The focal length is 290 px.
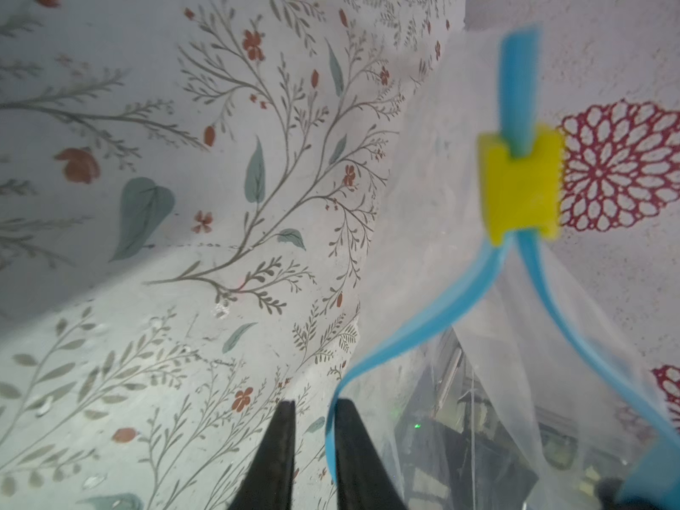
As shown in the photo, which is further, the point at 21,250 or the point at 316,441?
the point at 316,441

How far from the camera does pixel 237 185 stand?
145mm

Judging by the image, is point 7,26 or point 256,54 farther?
point 256,54

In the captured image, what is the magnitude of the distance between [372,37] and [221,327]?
225 mm

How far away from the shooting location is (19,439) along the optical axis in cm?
9.0

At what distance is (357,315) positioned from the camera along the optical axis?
0.875ft

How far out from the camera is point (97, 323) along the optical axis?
10.3 centimetres

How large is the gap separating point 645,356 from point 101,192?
73.6 centimetres

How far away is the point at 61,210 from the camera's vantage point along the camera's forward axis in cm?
9.0

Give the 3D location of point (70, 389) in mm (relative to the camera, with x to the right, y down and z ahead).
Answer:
(-102, 48, 99)

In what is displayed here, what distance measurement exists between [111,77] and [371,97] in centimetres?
18.3

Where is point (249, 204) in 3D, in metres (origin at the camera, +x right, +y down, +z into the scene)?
(-0.050, -0.026, 0.153)

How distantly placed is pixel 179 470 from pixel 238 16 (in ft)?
0.703

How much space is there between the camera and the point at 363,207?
0.247 metres

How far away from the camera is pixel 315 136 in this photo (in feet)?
0.612

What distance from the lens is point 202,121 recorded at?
125 millimetres
